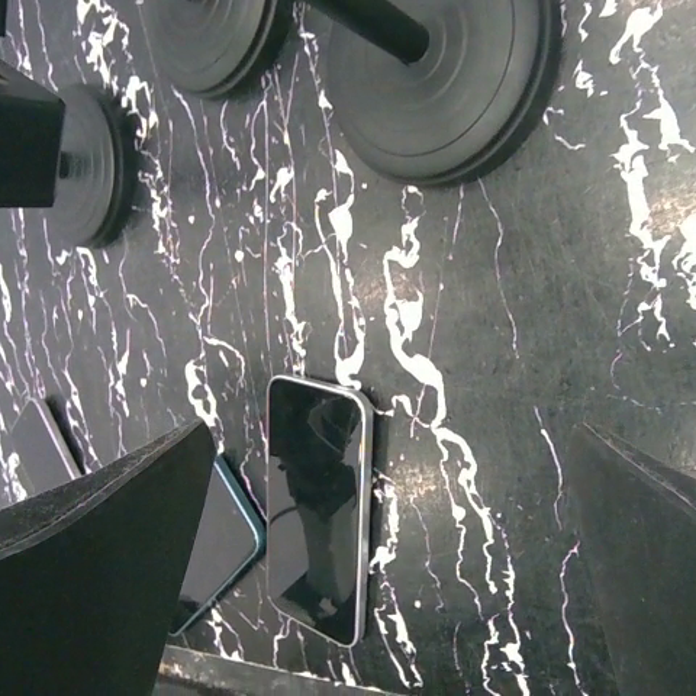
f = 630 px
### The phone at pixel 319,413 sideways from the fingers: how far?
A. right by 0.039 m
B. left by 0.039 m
B.

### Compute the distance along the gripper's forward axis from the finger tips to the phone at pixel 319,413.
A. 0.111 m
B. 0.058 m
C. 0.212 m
A.

